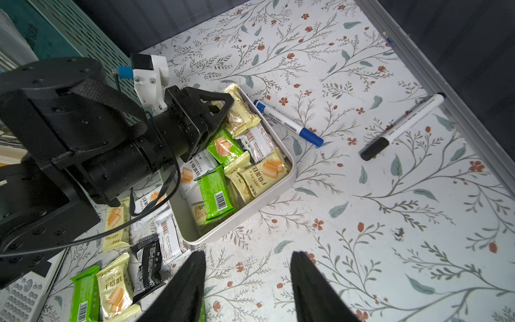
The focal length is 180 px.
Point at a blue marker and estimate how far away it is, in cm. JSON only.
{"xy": [267, 110], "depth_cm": 33.1}
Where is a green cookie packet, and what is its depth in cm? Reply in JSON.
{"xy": [224, 149], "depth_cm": 30.6}
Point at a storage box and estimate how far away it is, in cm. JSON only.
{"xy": [186, 224], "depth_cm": 27.8}
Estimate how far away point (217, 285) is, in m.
0.265
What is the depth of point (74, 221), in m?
0.158
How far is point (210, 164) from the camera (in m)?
0.305
